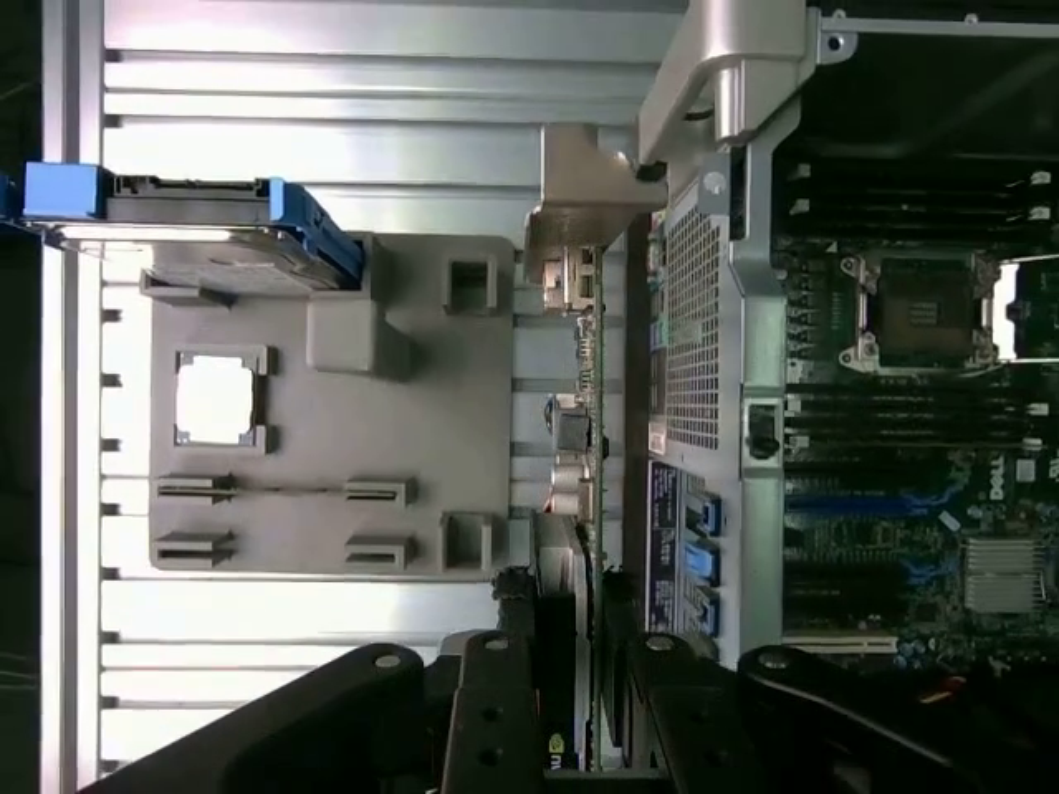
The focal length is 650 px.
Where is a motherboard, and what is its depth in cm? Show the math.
Position in the image: (917, 268)
Endpoints: (915, 164), (915, 669)
Span in the image = 669 - 164 = 505 px
Physical span ≈ 30.2 cm
Distance = focal length * physical span / span in the image = 650 * 30.2 / 505 = 38.9 cm
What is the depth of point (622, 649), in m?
0.12
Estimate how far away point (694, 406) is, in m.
0.29
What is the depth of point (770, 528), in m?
0.24
